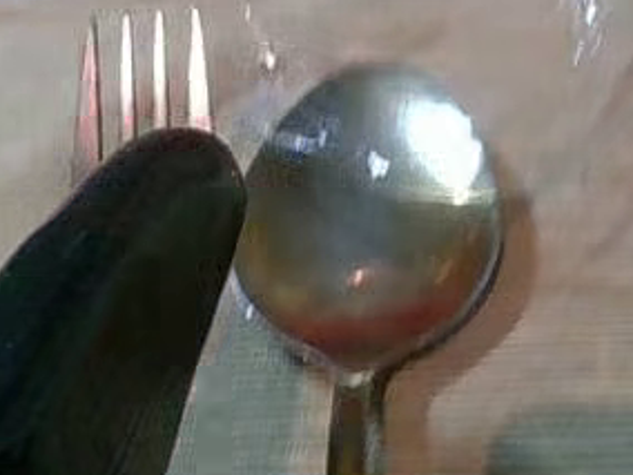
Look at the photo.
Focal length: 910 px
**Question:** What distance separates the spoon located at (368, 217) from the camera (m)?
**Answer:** 0.141 metres

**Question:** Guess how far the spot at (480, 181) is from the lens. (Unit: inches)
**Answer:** 5.8 inches

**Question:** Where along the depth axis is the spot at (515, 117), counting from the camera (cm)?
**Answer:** 17.0 centimetres

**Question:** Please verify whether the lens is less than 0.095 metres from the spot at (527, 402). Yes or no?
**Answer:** no

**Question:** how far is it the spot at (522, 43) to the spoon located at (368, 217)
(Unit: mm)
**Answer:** 73 millimetres

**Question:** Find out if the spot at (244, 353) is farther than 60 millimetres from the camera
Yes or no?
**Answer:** yes

